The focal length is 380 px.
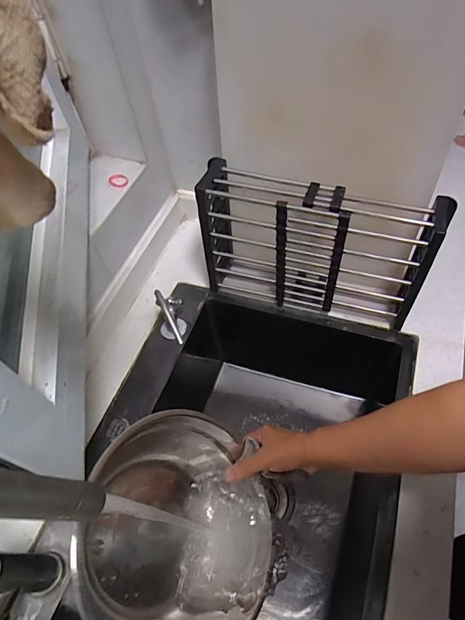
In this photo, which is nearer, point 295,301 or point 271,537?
point 271,537

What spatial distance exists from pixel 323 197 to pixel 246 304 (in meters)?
0.237

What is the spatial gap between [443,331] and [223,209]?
0.423 m

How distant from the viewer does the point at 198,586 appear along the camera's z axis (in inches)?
16.47

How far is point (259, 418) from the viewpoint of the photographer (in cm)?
78.0

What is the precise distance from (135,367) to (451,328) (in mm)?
553

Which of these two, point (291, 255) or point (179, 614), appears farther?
point (291, 255)

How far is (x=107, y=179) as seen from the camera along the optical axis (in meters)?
0.727

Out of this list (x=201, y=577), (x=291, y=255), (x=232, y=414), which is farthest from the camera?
(x=232, y=414)

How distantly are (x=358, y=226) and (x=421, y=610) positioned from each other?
500 millimetres

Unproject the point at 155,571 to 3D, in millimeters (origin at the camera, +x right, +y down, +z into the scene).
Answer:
(-89, 298, 408)

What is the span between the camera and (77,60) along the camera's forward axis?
0.660 m

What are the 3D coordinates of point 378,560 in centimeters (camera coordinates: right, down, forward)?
(18.7, 32.3, 43.4)

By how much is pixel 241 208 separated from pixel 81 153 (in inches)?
12.84

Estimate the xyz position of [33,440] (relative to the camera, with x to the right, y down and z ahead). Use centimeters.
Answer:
(-15.8, 10.6, 31.1)

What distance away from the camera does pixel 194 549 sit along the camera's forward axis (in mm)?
444

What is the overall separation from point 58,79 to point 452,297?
0.741 m

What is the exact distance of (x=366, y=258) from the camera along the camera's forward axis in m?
0.576

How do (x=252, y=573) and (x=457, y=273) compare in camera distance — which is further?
(x=457, y=273)

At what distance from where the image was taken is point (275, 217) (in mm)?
580

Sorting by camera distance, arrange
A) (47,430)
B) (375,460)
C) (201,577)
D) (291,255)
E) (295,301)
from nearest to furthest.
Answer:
(47,430) → (375,460) → (201,577) → (291,255) → (295,301)

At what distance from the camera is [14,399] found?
30.2 centimetres

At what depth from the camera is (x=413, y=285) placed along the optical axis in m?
0.571
